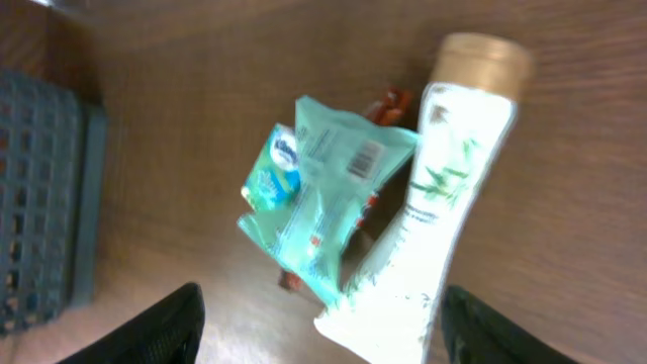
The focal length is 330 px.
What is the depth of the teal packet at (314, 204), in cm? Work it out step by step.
True size: about 11.0 cm
Endpoints: (282, 266), (360, 116)
Size in the image = sqrt((360 - 282)^2 + (266 - 116)^2) = 169 px
Depth = focal length * true size / size in the image = 330 * 11.0 / 169 = 21.5 cm
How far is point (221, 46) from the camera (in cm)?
37.1
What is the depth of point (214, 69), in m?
0.375
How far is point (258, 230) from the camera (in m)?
0.225
